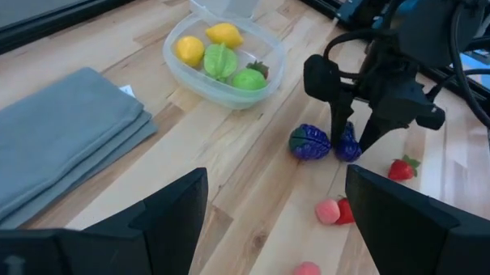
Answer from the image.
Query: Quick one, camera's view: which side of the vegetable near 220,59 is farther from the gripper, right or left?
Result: left
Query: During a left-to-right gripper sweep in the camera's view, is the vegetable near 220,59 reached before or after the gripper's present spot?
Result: before
